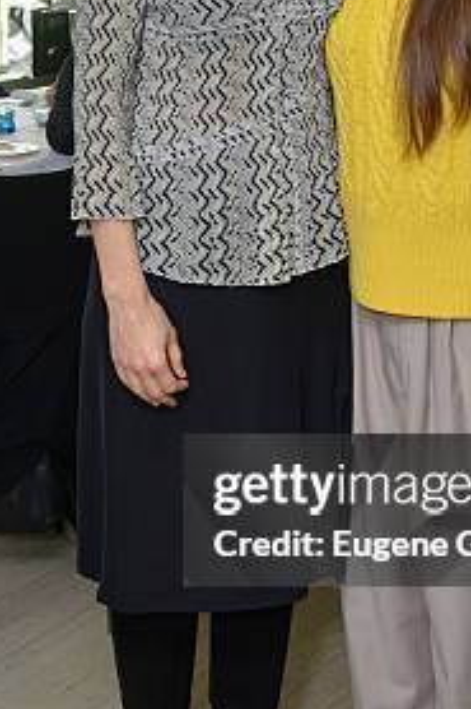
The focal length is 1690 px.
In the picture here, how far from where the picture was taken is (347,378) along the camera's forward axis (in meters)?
2.22

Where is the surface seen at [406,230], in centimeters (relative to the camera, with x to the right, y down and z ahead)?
(21, -15, 206)

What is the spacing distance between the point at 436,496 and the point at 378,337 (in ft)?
0.80

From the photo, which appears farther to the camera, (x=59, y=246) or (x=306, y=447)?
(x=59, y=246)

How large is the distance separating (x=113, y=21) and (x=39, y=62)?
600 centimetres

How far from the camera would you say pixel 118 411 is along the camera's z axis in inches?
83.3

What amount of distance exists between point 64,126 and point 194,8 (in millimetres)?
1391

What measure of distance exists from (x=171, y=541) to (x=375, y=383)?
12.9 inches

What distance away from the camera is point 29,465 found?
323 centimetres

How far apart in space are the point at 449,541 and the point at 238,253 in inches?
20.4

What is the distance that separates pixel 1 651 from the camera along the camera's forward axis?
322 centimetres

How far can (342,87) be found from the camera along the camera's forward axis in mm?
2035

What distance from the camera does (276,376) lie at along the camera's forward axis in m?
2.11

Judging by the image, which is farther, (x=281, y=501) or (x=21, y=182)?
(x=21, y=182)

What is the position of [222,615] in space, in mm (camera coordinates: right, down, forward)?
(-16, 341, 2244)

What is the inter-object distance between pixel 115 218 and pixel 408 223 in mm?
363

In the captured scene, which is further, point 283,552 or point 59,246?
point 59,246

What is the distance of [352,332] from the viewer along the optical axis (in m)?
2.21

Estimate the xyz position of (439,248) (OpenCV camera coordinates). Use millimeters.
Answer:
(250, -129, 2066)

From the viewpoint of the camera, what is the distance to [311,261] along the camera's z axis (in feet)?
6.81

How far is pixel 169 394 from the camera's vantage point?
205cm
